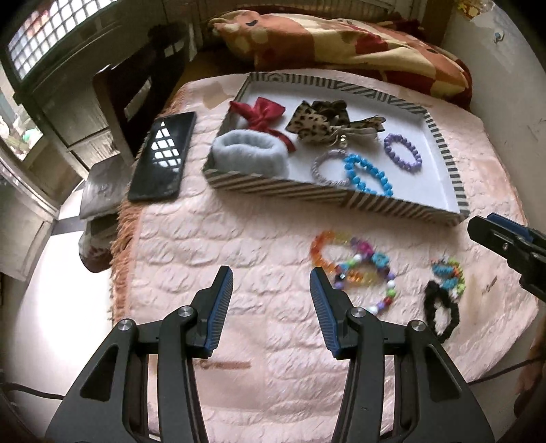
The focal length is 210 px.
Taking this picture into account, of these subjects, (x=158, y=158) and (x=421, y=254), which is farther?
(x=158, y=158)

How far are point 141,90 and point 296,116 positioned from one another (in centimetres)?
37.6

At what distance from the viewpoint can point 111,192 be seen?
547 millimetres

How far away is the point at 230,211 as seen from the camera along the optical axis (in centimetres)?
21.8

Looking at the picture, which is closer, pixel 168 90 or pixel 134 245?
pixel 134 245

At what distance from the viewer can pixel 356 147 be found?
25.4 cm

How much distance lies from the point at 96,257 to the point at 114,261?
694 mm

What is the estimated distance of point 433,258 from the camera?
0.631 ft

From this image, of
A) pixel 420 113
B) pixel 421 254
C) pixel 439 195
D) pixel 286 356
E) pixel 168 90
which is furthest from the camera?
pixel 168 90

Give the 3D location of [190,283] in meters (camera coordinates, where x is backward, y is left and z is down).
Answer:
(-0.187, 0.077, 0.059)

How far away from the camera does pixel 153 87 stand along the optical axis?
16.74 inches

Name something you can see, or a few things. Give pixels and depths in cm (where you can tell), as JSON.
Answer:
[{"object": "multicoloured bead bracelets", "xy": [355, 269]}, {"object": "phone", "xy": [162, 158], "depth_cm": 24.2}]

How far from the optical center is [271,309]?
0.18m

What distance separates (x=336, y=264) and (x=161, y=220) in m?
0.19

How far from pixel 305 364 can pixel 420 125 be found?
0.41 meters

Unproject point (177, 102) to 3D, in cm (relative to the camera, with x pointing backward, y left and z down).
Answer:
(-29.3, 15.9, -20.7)

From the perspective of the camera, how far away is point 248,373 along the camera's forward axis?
152 millimetres

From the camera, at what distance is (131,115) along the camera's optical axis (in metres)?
0.32
